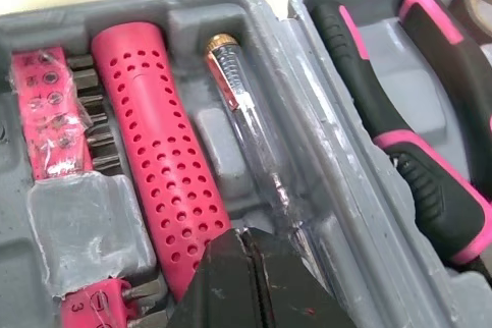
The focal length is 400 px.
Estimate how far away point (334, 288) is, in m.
0.109
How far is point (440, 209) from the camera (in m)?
0.114
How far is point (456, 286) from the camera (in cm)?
10.8
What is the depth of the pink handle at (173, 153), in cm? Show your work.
Physical size ≈ 2.1 cm
Endpoints: (130, 169), (198, 145)
Apparent size = √((198 - 130)² + (169 - 145)²) = 72 px
Distance from the camera = focal length × physical size / apparent size = 400 × 2.1 / 72 = 11.7 cm
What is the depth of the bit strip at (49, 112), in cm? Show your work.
Physical size ≈ 1.7 cm
Endpoints: (20, 119), (79, 107)
Apparent size = √((79 - 20)² + (119 - 107)²) = 60 px
Distance from the camera = focal length × physical size / apparent size = 400 × 1.7 / 60 = 11.3 cm
